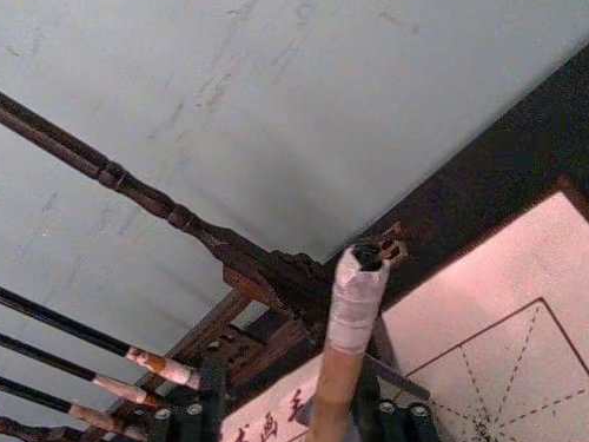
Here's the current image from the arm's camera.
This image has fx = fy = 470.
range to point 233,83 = 31.9 centimeters
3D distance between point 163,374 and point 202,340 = 3.3 centimeters
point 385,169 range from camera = 37.0 centimeters
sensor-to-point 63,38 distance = 29.1 centimeters
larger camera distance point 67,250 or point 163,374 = Point 67,250
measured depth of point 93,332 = 27.5 centimeters
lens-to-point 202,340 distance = 29.9 centimeters
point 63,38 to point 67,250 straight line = 19.2 centimeters
